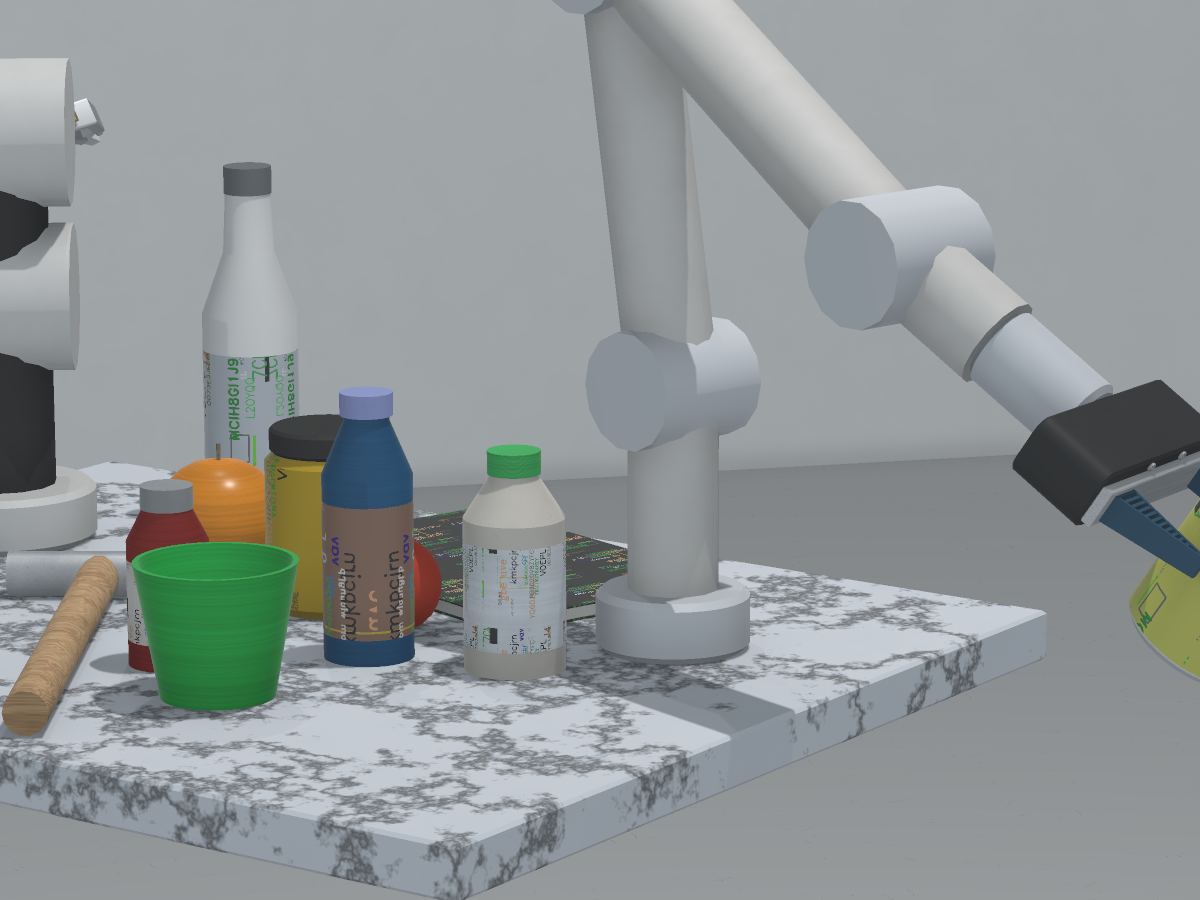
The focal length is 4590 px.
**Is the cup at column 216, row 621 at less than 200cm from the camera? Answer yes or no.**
no

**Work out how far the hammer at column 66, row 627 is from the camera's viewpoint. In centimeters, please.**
256cm

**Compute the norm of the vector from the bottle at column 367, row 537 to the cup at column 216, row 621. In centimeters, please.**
13cm

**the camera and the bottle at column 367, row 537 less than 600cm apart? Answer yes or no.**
yes

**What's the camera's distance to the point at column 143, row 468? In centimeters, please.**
308cm

